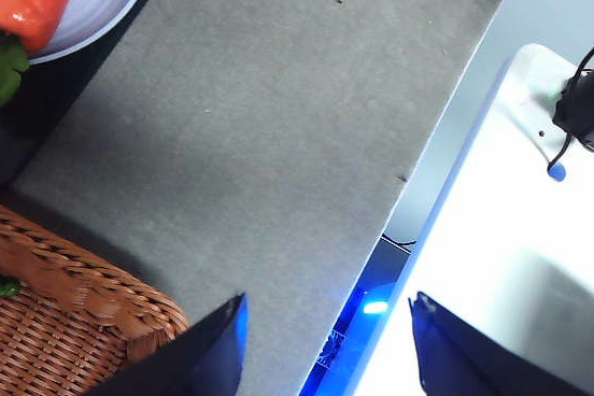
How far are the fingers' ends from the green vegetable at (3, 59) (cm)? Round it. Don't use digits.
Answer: thirty-two centimetres
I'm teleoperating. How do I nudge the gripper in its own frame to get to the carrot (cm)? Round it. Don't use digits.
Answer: left: twenty-one centimetres, up: nine centimetres, forward: twenty-four centimetres
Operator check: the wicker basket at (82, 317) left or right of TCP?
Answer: left
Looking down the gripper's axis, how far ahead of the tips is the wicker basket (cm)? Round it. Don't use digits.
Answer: seventeen centimetres
